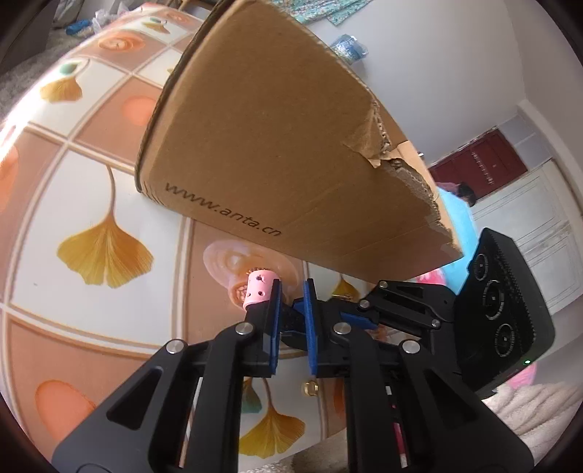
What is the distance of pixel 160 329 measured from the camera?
0.088m

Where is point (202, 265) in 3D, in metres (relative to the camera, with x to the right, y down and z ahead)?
(-0.053, 0.019, 0.122)

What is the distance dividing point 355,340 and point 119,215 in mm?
129

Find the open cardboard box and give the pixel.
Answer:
(277, 146)

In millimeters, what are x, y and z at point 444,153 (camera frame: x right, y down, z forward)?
(2073, -1078, 2417)

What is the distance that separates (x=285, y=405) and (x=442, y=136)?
3.073 meters

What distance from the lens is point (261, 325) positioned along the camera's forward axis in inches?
3.56

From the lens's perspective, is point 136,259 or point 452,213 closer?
point 136,259

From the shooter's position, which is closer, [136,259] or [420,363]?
[420,363]

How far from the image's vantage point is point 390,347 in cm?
7.7

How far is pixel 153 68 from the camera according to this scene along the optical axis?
0.469 feet

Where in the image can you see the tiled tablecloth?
[91,204]

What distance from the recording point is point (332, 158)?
8.9 cm

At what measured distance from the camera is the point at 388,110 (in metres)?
1.904

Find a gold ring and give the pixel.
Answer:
[310, 388]

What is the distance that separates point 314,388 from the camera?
0.134m

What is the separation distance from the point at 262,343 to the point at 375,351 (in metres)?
0.044

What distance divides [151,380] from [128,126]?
154 mm

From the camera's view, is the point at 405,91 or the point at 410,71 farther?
the point at 405,91

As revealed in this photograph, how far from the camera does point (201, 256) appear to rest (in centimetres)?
12.4
